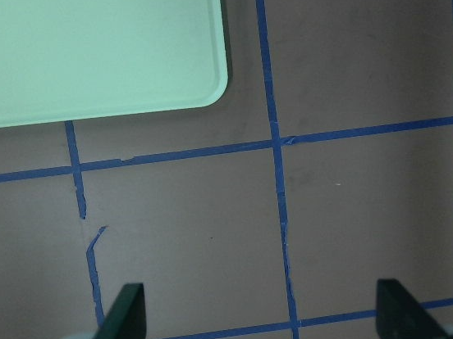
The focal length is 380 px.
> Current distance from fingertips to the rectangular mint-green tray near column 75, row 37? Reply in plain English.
Straight-line range from the fingertips to the rectangular mint-green tray near column 75, row 37: 15.2 inches.
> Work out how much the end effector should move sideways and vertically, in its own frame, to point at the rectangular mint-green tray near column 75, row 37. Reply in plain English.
The sideways and vertical offset from the gripper's axis to the rectangular mint-green tray near column 75, row 37 is 7.5 inches left and 6.4 inches up.
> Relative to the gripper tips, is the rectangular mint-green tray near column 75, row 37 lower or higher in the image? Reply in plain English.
In the image, the rectangular mint-green tray near column 75, row 37 appears higher than the gripper tips.
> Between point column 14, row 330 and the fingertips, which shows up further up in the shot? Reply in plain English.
The fingertips are further up in the shot.
